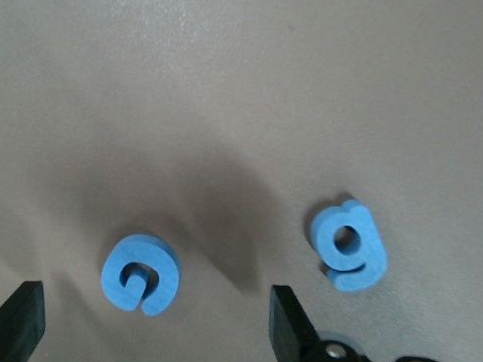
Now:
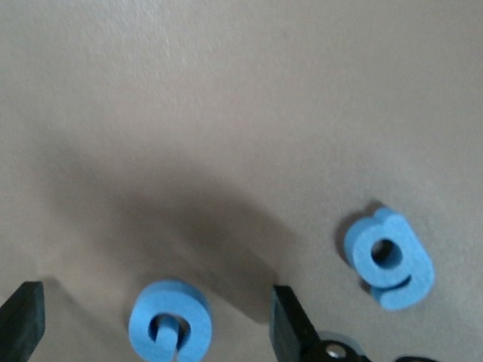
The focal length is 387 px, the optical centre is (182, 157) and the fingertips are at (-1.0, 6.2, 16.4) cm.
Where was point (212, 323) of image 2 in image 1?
[180, 278]
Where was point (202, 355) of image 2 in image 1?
[165, 306]
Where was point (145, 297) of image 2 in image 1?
[121, 246]
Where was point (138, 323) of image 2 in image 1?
[112, 269]
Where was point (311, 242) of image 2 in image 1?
[282, 220]
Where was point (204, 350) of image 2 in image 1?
[168, 302]
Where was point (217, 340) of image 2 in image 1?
[181, 295]
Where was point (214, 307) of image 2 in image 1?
[184, 265]
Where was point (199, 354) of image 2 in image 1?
[162, 305]
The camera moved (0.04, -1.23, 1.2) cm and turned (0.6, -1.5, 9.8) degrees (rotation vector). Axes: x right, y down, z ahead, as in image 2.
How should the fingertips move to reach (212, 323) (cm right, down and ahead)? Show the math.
Match in image 1: (180, 278)
Lens distortion: small
Corrected for the turn = (180, 278) rotated by (-0.6, 1.5, -9.8) degrees = (211, 280)
Shift in y = 280 - 323 = -43 px
Pixels from centre = 280 - 157 = 123 px
Depth = (focal length · move down - pixels from centre · move ahead) / shift = (387 · (-1.23) - 123 · 1.2) / (-43) = (-476.01 - 147.6) / (-43) = -623.61 / (-43) = 14.5 cm
Right of the camera = (x - centre x) · depth / focal length = (212 - 182) · 14.5 / 387 = 1.1 cm
Down from the camera = (y - centre y) · depth / focal length = (323 - 157) · 14.5 / 387 = 6.2 cm
Offset = (right, down, depth) - fingertips = (1.1, 6.2, 14.5) - (-1.0, 6.2, 16.4) = (2.1, 0.0, -1.9) cm
Between the fingers? maybe
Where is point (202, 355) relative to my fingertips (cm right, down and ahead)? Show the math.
Match in image 1: (165, 306)
Lens distortion: small
Corrected for the turn = (165, 306) rotated by (-0.6, 1.5, -9.8) degrees = (201, 311)
Shift in y = 311 - 355 = -44 px
Pixels from centre = 311 - 157 = 154 px
Depth = (focal length · move down - pixels from centre · move ahead) / shift = (387 · (-1.23) - 154 · 1.2) / (-44) = (-476.01 - 184.8) / (-44) = -660.81 / (-44) = 15.0 cm
Right of the camera = (x - centre x) · depth / focal length = (202 - 182) · 15.0 / 387 = 0.8 cm
Down from the camera = (y - centre y) · depth / focal length = (355 - 157) · 15.0 / 387 = 7.7 cm
Offset = (right, down, depth) - fingertips = (0.8, 7.7, 15.0) - (-1.0, 6.2, 16.4) = (1.8, 1.5, -1.4) cm
Between the fingers? maybe
